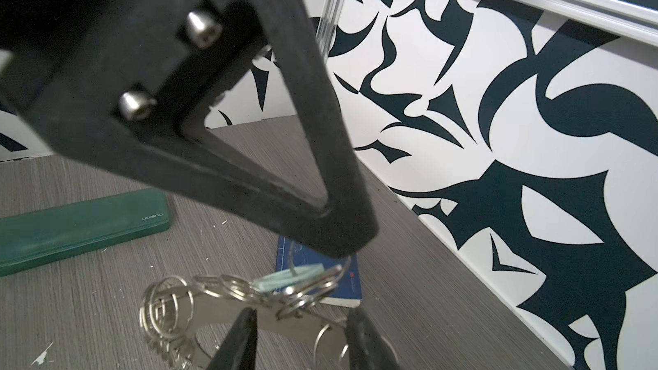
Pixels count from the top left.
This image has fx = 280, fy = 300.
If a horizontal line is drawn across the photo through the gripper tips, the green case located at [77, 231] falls above it.
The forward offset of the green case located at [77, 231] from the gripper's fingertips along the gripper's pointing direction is 23.5 centimetres.
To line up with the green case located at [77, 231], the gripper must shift left.
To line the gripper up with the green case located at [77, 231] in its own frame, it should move 30.2 centimetres to the left and 15.6 centimetres down.
